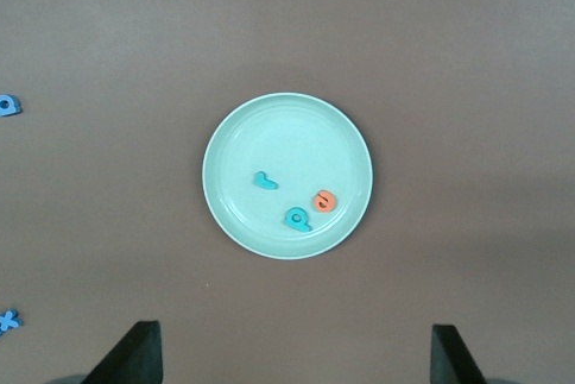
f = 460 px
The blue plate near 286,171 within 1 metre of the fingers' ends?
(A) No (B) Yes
(B)
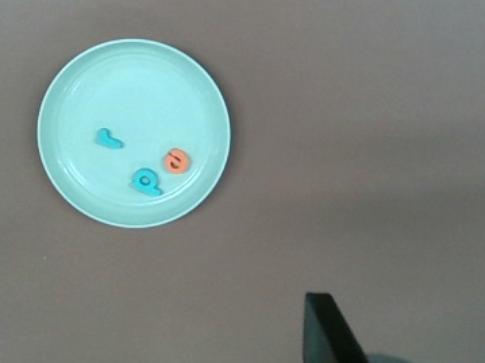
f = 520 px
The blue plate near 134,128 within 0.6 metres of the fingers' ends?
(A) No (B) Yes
(B)
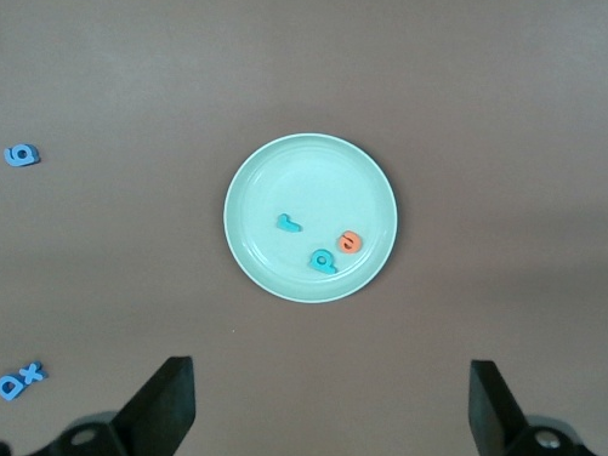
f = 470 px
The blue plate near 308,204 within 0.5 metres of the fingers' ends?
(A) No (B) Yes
(B)
